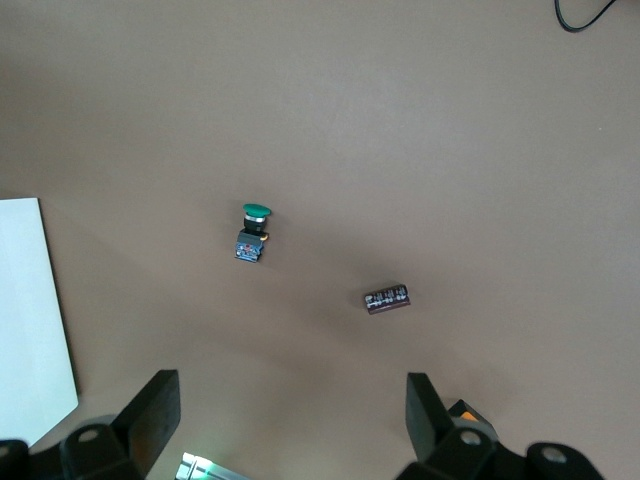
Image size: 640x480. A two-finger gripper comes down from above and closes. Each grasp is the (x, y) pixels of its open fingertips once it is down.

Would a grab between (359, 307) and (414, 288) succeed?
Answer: Yes

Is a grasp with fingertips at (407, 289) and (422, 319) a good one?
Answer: No

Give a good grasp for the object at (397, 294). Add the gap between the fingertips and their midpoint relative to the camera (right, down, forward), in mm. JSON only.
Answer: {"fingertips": [[382, 282], [390, 312]], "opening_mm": 48, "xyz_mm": [94, 82, 568]}

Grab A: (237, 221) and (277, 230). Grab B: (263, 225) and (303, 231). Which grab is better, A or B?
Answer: A

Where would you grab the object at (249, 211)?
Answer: [[236, 227], [275, 236]]

